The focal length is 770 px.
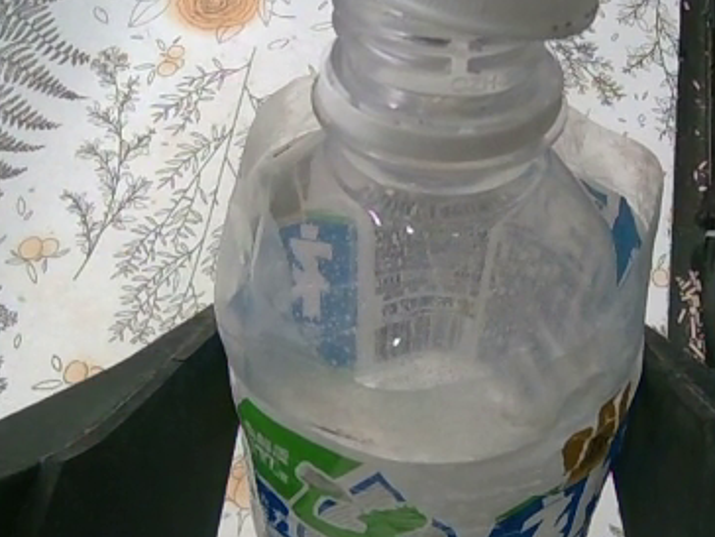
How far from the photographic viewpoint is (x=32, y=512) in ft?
0.245

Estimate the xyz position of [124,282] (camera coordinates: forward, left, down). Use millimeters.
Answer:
(330, 96, 5)

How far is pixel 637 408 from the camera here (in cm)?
11.9

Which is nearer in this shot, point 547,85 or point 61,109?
point 547,85

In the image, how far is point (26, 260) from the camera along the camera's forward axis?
0.336 m

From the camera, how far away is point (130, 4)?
392 mm

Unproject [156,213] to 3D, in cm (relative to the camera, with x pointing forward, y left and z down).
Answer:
(34.3, 8.6, -2.4)

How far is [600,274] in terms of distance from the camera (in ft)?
0.360

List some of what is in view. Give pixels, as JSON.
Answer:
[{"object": "clear bottle", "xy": [427, 402]}]

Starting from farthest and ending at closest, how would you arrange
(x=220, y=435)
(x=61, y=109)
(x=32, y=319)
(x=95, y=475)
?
(x=61, y=109)
(x=32, y=319)
(x=220, y=435)
(x=95, y=475)

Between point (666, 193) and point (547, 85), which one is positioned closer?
point (547, 85)

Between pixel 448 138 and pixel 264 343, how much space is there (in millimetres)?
38

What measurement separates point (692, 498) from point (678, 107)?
1.009 ft

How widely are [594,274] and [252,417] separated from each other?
0.053m

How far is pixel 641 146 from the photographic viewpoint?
342 millimetres

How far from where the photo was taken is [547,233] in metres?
0.105

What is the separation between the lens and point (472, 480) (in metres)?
0.103

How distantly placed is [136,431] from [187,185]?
0.260 metres
